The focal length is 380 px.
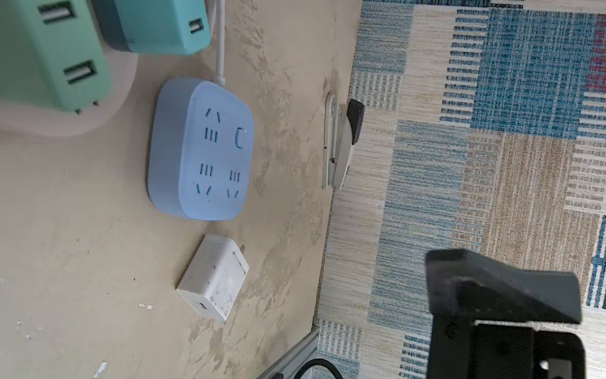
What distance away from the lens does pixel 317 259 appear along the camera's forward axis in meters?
0.720

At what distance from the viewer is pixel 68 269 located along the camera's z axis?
24.6 centimetres

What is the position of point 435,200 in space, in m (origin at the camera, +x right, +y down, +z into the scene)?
(0.267, 0.022, 0.737)

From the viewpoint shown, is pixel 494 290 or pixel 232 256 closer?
pixel 494 290

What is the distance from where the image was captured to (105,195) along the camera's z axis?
0.265 metres

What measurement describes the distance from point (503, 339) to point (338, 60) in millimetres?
586

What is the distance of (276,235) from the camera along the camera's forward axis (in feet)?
1.716

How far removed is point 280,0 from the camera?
0.458 m

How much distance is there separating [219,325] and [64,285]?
19.4cm

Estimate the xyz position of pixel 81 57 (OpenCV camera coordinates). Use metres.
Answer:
(-0.077, -0.043, 0.155)

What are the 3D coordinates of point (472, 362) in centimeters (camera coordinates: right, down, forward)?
(8.0, 7.6, 16.3)

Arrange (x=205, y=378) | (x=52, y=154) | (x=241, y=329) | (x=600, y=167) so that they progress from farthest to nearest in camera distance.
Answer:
(x=600, y=167) > (x=241, y=329) > (x=205, y=378) > (x=52, y=154)

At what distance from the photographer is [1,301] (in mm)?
213

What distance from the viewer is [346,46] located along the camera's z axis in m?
0.714

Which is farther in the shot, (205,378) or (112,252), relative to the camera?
(205,378)

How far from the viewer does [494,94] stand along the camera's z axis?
2.338 feet

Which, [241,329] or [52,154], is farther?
[241,329]

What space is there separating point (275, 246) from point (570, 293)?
1.367 ft

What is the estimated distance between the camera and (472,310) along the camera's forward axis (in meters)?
0.158

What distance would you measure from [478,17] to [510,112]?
0.183 m

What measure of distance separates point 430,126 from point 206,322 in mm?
562

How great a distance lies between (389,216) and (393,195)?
0.135ft

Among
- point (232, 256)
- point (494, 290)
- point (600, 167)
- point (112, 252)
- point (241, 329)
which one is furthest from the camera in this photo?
point (600, 167)
